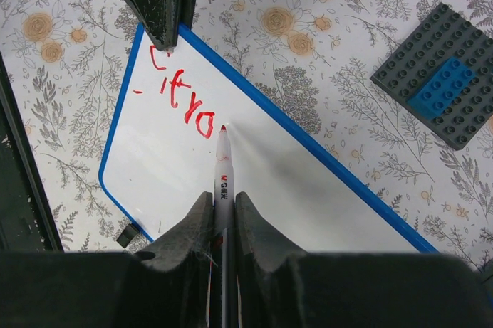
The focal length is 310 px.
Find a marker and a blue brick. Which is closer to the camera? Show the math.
Marker: pixel (224, 278), depth ≈ 10.5 cm
Blue brick: pixel (448, 82), depth ≈ 32.8 cm
Depths: 10.5 < 32.8
Closer: marker
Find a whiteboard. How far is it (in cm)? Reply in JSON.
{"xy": [308, 194], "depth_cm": 18.3}
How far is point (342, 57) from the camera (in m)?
0.37
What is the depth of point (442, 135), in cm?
34.3
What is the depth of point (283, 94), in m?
0.36
